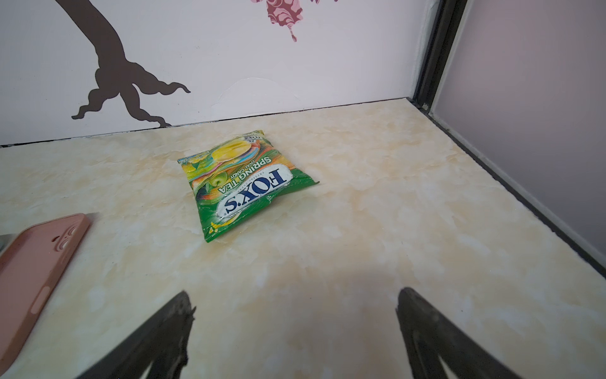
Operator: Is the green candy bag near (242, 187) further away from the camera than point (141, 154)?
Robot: nope
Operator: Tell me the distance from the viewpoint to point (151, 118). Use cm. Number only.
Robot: 45.9
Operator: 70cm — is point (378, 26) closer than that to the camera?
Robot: yep
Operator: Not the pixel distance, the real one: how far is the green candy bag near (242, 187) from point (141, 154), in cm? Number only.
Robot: 23.6
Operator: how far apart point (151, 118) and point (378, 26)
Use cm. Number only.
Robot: 49.1
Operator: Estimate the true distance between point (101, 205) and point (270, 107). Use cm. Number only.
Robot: 32.6
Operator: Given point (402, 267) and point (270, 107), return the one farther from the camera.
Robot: point (270, 107)
